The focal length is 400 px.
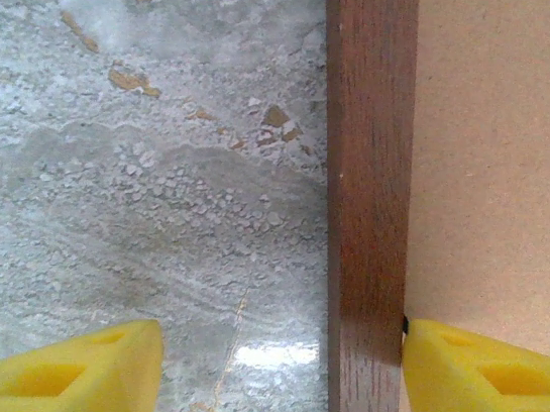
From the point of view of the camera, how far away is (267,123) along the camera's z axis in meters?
0.092

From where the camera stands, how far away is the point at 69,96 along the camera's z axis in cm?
8.8

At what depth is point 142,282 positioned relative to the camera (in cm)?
10.2

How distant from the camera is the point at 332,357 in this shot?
0.338 ft

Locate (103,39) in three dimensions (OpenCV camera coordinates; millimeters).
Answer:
(-38, -36, 85)

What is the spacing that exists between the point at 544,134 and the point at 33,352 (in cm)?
12.1

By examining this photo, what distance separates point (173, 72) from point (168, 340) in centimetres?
6.9

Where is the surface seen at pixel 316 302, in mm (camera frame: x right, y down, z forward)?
(11, 26, 106)

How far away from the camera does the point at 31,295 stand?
102 mm

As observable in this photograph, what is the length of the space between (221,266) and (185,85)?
0.045 metres

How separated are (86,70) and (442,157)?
0.280ft

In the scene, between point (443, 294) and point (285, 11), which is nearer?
point (285, 11)

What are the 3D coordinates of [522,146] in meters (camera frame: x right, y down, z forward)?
(0.061, -0.015, 0.096)

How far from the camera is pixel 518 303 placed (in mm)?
109

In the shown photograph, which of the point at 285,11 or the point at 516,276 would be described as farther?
the point at 516,276

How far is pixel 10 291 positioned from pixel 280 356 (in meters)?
0.073

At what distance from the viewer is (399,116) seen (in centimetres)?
8.3

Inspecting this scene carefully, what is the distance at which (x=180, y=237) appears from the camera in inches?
3.91

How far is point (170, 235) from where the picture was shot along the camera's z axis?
99mm
